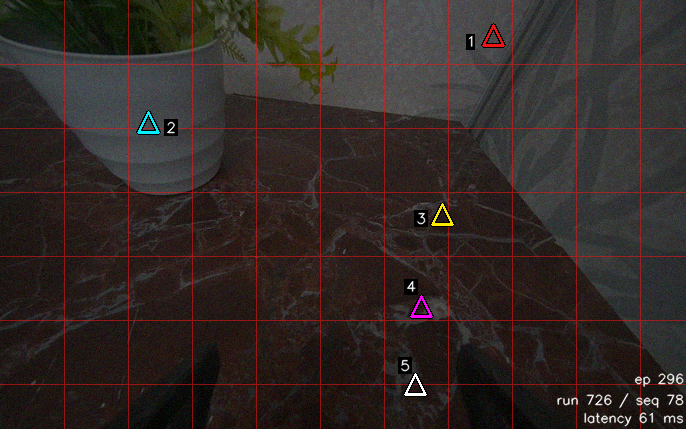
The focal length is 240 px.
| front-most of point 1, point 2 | Point 2. |
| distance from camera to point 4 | 19.5 cm. |
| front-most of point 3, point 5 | Point 5. |
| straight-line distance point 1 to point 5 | 47.0 cm. |
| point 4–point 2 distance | 23.8 cm. |
